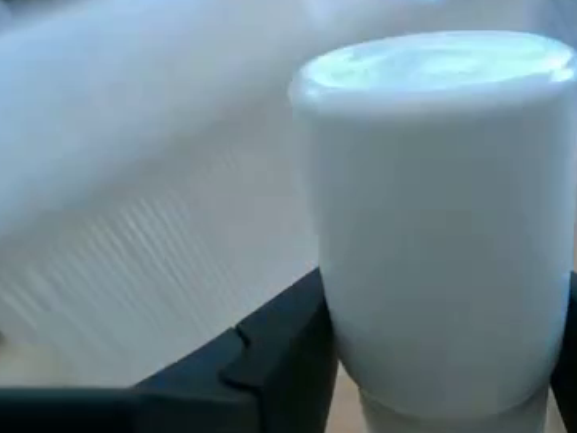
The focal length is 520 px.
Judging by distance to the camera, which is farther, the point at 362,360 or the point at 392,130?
the point at 362,360

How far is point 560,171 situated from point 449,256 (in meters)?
0.020

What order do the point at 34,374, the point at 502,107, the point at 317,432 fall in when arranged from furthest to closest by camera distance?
the point at 34,374 → the point at 317,432 → the point at 502,107

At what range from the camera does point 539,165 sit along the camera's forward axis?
0.065 meters

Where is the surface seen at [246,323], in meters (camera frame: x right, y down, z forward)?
(-0.006, 0.016, 0.079)

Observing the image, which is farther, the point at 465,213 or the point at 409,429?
the point at 409,429

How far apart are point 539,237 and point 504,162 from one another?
0.014 meters

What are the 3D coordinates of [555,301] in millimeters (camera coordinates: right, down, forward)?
(41, 13, 75)

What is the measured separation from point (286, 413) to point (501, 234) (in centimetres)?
3.7

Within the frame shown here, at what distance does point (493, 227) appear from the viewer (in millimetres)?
67

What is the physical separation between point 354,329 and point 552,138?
4.2 cm

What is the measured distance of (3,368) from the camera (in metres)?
0.425

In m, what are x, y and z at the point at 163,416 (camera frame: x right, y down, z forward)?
(-0.009, 0.015, 0.041)

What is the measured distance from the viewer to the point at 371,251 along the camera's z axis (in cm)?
7.3

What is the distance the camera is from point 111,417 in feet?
0.127

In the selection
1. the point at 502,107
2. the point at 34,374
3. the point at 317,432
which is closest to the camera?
the point at 502,107

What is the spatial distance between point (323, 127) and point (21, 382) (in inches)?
16.17

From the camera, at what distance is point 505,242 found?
68 mm

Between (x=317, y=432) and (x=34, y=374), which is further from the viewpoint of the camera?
(x=34, y=374)

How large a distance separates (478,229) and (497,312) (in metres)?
0.014

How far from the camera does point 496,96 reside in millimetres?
60

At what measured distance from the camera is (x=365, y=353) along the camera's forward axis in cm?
8.4

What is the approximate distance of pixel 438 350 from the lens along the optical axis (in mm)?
76
